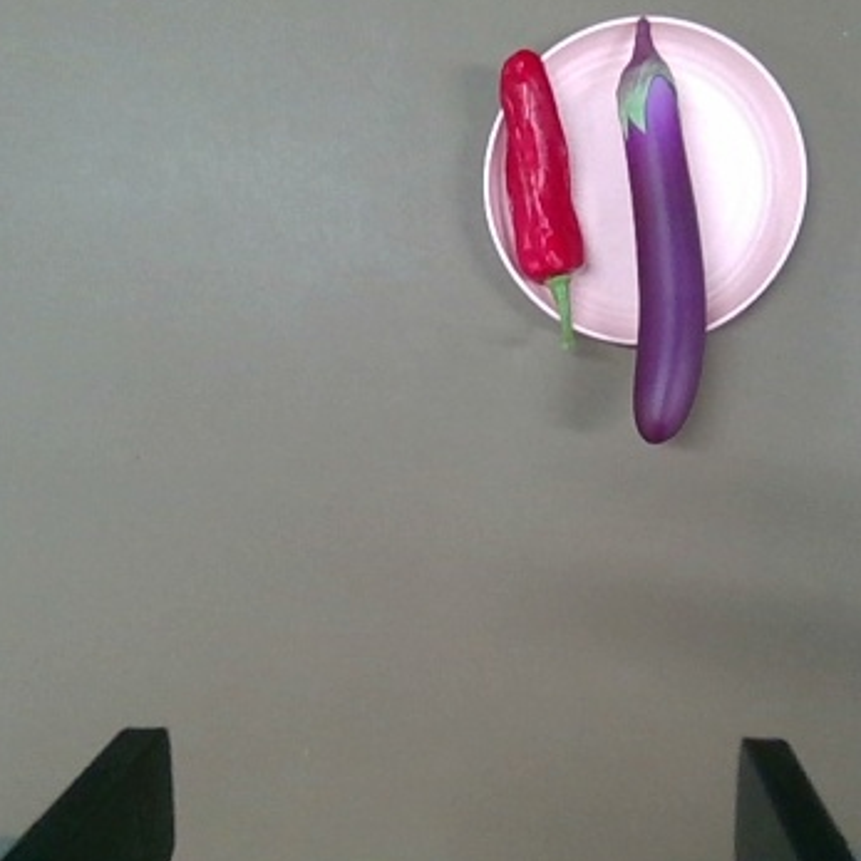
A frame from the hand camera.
Prompt: From the gripper's perspective, how far above or below its aim is the red chili pepper near (x=549, y=251)? (Unit: mm) Answer in JSON. Positive means up.
Response: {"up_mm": 132}

Prompt: How does the arm need to move the fingertips, in the gripper frame, to reach the purple eggplant near (x=671, y=343)? (Unit: mm) Answer in JSON. Use signs: + is right and up and forward.
Response: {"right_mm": 100, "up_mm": 77, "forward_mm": 406}

Prompt: gripper pushed 600 mm where it points... still short of the red chili pepper near (x=549, y=251)? Answer in JSON.
Response: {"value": false}

Prompt: In this picture, the red chili pepper near (x=549, y=251) is left of the gripper or right? Answer in JSON.
Response: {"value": "right"}

